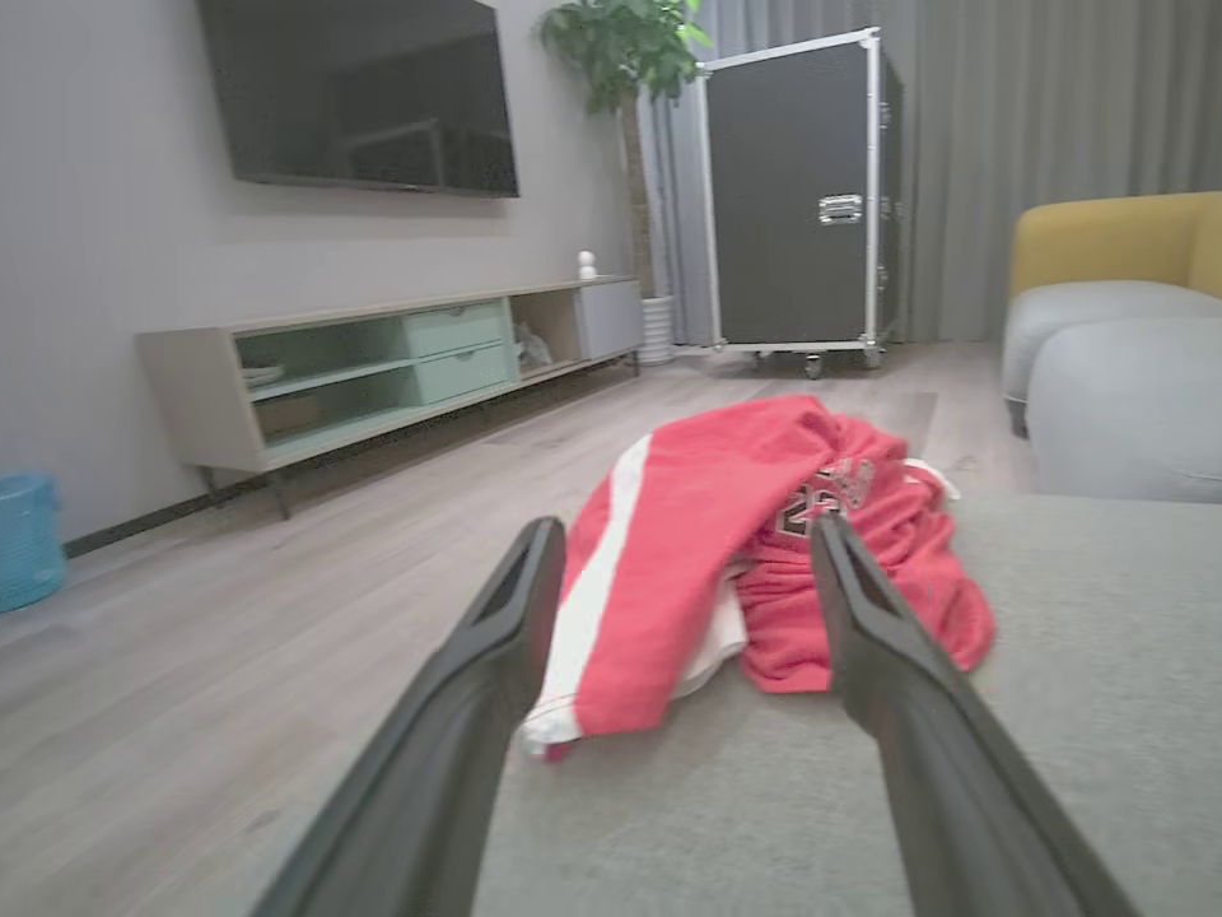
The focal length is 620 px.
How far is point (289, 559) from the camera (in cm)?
141.5
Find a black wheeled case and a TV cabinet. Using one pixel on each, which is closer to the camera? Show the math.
Black wheeled case: pixel (798, 203), depth ≈ 255.1 cm
TV cabinet: pixel (379, 369), depth ≈ 188.0 cm
Comparison: 188.0 < 255.1
Answer: TV cabinet
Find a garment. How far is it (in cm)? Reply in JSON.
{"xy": [709, 536], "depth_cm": 30.2}
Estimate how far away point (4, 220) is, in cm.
130.4
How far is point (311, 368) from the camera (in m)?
1.949
